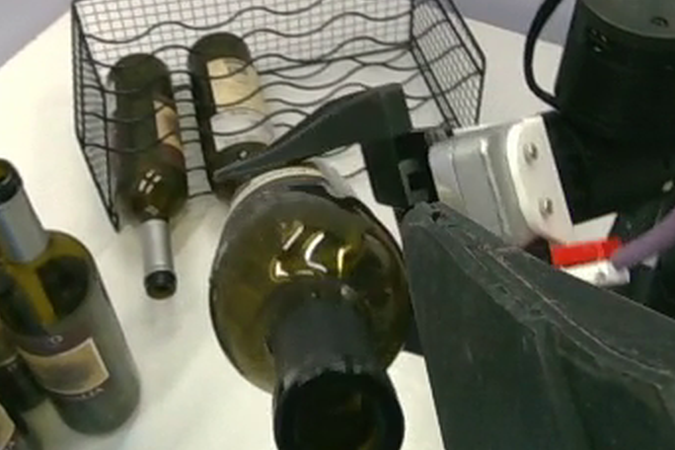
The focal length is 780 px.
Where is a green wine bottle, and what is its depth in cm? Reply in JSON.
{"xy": [150, 174], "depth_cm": 72.6}
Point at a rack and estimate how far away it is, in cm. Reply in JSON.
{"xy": [334, 24], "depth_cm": 96.2}
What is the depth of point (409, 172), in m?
0.32
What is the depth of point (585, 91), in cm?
32.1
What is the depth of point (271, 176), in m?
0.33
